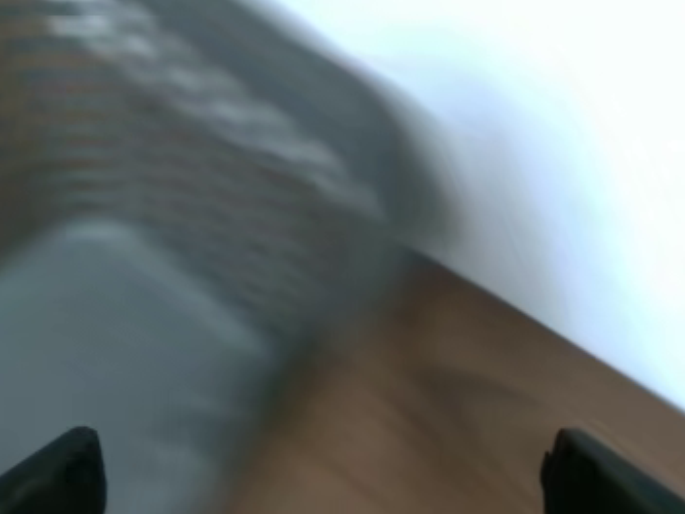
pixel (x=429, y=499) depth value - 18.3 inches
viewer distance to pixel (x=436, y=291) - 21.9 inches
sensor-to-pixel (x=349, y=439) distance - 18.8 inches
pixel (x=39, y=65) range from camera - 15.3 inches
